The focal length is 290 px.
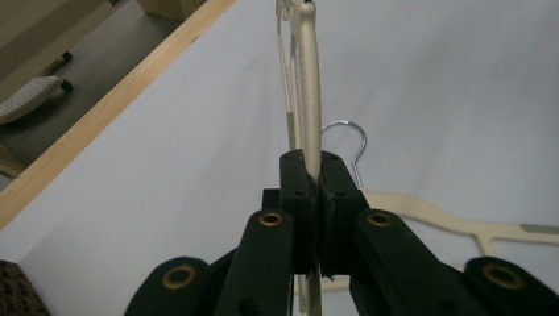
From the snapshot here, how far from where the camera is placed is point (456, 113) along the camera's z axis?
0.26 metres

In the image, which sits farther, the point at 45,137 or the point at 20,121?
the point at 20,121

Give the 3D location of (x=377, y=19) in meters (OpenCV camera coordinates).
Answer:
(0.122, -0.174, 0.355)

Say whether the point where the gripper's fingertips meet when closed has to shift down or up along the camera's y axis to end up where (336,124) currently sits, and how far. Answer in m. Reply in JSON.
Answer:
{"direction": "up", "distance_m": 0.041}

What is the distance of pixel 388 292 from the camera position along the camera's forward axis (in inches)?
2.20

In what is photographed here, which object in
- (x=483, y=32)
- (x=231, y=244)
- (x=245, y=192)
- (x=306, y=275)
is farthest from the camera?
(x=483, y=32)

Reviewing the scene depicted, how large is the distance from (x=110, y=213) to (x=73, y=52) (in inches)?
81.96

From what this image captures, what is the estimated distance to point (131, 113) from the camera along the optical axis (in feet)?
1.24

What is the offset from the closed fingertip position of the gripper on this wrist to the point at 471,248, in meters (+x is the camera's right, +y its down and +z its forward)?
(0.126, 0.057, 0.088)

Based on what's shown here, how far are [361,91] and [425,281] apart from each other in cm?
27.1

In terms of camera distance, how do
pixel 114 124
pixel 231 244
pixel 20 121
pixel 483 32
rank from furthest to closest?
pixel 20 121
pixel 114 124
pixel 483 32
pixel 231 244

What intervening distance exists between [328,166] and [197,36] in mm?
449

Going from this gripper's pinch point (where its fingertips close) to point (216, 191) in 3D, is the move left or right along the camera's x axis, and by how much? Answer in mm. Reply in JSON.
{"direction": "left", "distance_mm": 71}

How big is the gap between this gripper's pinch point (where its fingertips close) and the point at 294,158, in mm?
8

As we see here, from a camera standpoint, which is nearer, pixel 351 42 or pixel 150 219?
pixel 150 219

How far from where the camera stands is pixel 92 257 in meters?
0.27

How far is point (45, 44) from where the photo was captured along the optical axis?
112.4 centimetres

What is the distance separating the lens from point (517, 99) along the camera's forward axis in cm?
25.2

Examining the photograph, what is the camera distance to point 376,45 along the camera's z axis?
33.1cm

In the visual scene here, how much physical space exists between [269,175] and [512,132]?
21.1 centimetres

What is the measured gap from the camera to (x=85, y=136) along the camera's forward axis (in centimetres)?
40.6

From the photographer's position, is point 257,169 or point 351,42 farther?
point 351,42

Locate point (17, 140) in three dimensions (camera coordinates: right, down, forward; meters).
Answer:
(-1.367, -0.093, 1.480)

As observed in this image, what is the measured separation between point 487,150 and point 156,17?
2059 mm

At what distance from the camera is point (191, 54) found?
414 millimetres

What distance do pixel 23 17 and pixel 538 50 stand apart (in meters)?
1.48

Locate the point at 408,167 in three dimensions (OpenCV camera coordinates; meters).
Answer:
(0.110, 0.009, 0.245)
